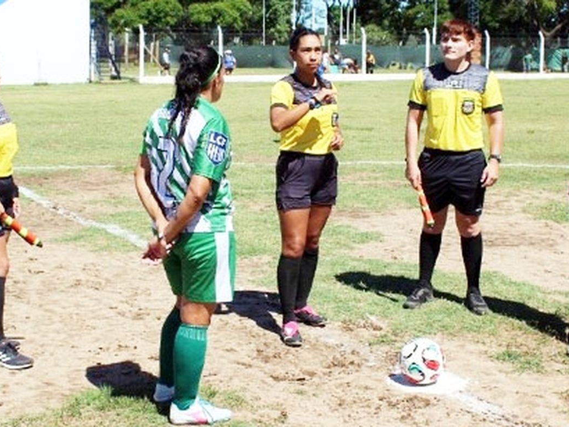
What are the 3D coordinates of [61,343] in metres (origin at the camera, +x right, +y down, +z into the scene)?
(-1.52, 0.89, 7.05)

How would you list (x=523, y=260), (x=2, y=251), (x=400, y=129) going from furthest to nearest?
(x=400, y=129) > (x=523, y=260) > (x=2, y=251)

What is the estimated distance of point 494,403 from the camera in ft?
19.4

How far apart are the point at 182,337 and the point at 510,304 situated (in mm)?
3694

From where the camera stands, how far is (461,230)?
26.3 ft

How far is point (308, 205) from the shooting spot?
7.25m

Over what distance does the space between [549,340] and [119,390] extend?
304 centimetres

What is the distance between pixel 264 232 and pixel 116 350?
4225 mm

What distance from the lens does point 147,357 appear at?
6.77 metres

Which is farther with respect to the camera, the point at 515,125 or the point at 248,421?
the point at 515,125

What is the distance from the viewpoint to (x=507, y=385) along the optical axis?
20.5 feet

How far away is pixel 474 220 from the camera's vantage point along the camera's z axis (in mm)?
7900

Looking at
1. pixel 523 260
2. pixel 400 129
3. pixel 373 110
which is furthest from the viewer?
pixel 373 110

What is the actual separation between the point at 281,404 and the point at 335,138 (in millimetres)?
2230

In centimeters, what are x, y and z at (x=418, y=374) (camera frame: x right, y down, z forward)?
(79, 95, 612)

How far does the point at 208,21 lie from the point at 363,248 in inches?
2699

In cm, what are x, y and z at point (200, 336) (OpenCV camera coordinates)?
(-43, 63, 532)

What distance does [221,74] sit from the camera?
5.25 m

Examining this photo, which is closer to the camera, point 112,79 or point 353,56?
point 112,79

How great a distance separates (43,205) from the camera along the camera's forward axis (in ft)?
41.9

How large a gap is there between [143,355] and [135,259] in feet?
9.64

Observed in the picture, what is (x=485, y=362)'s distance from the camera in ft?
22.0

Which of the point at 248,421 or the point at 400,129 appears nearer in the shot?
the point at 248,421
